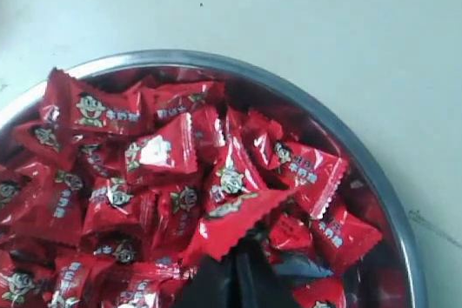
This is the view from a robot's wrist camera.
To pick up the red candy located at (344, 237), how wide is it across? Answer in m.
Answer: 0.024
Give me the depth of the red candy located at (344, 237). Answer in m.
Answer: 0.201
